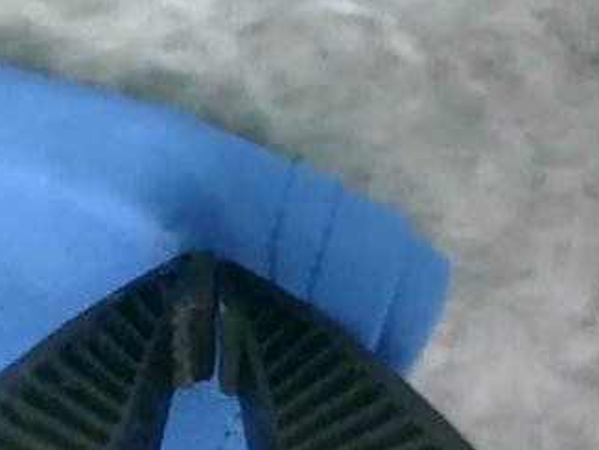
Q1. How far would I have to move to get from pixel (533,50) to pixel (548,58) in a straight line? [cm]
A1. I'd say 0.2 centimetres.

Q2. What's the camera depth reading for pixel (533,50)? [cm]
A2. Around 10.9 centimetres.

Q3. Find the depth of pixel (192,343). [cm]
A3. I'd say 11.6 centimetres.

Q4. What distance separates pixel (122,185) from the camera? [cm]
A4. That's 10.9 centimetres.

Q5. How far from the camera would you say pixel (177,148) is? [cm]
A5. 10.8 centimetres or so.

Q6. Determine whether pixel (548,58) is located at a distance greater than 6.2 centimetres from the camera. Yes or no?
A6. Yes.

Q7. Give me the depth of pixel (362,126). [cm]
A7. Depth: 11.3 centimetres.

Q8. For this image, is pixel (131,436) less than 23 centimetres away from the camera? Yes or no?
A8. Yes.

